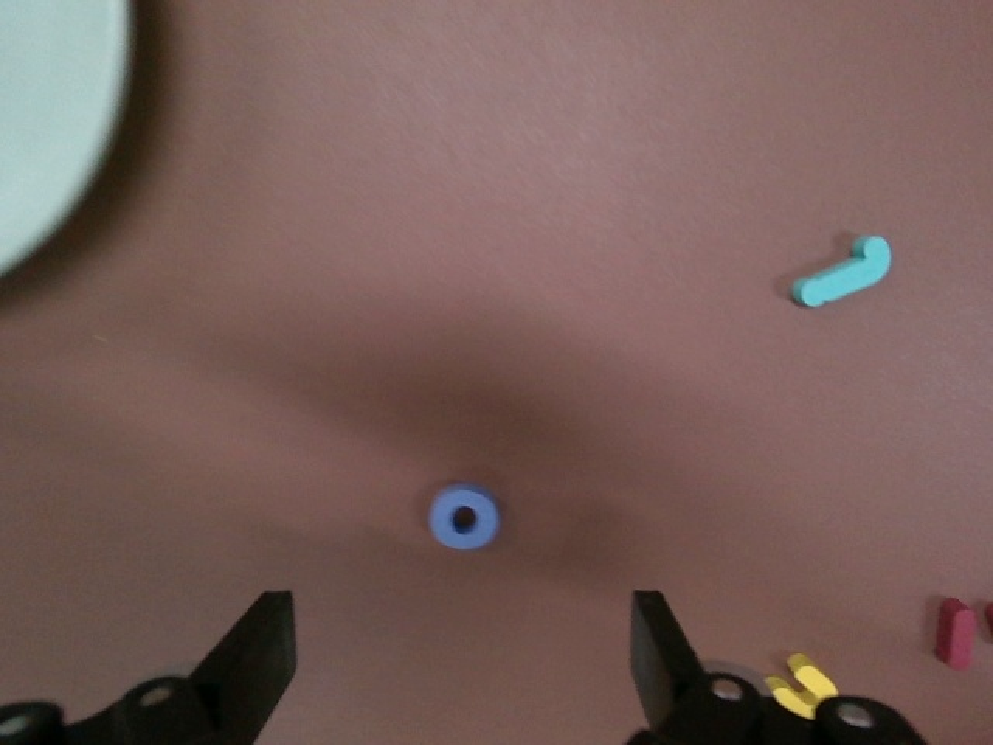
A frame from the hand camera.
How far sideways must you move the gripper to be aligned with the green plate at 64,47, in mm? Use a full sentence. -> The lateral offset of the green plate at 64,47 from the gripper fingertips is 122 millimeters to the left.
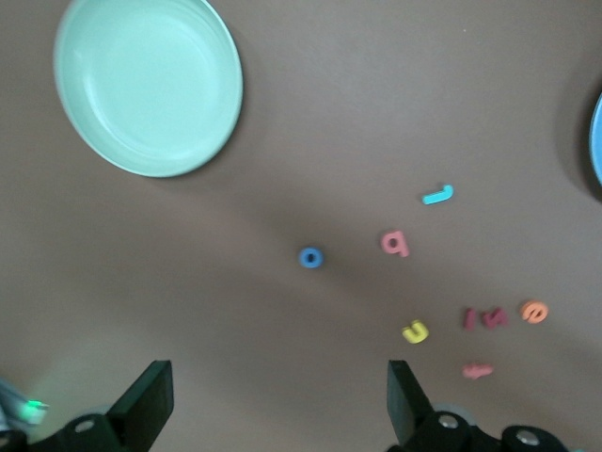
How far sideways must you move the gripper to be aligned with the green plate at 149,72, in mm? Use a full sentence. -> The lateral offset of the green plate at 149,72 from the gripper fingertips is 158 millimeters to the left.
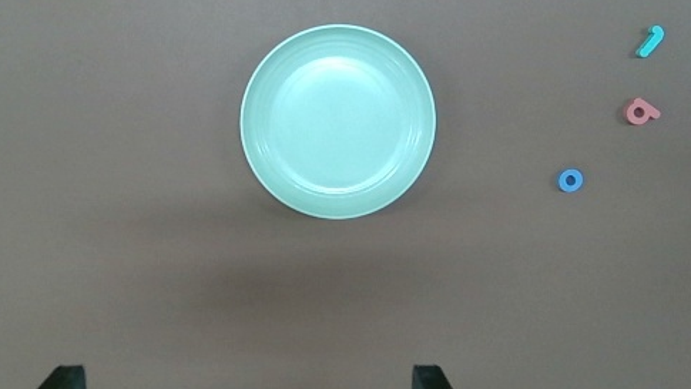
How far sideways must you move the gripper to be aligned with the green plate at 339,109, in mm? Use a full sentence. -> The lateral offset of the green plate at 339,109 from the gripper fingertips is 66 millimeters to the right.
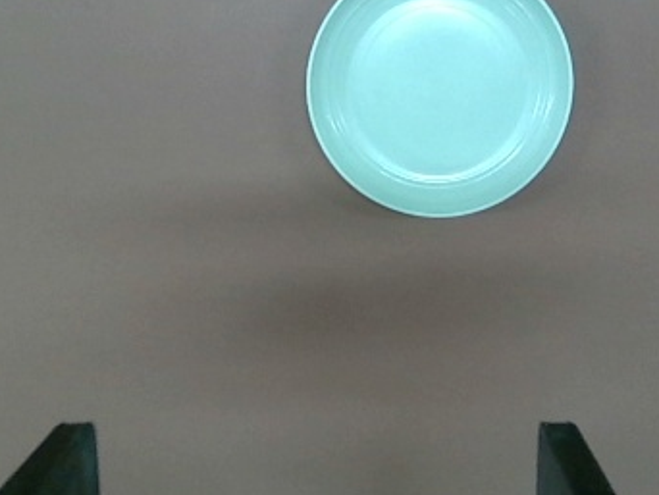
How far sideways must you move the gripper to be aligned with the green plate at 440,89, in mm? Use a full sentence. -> The lateral offset of the green plate at 440,89 from the gripper fingertips is 66 millimeters to the right.
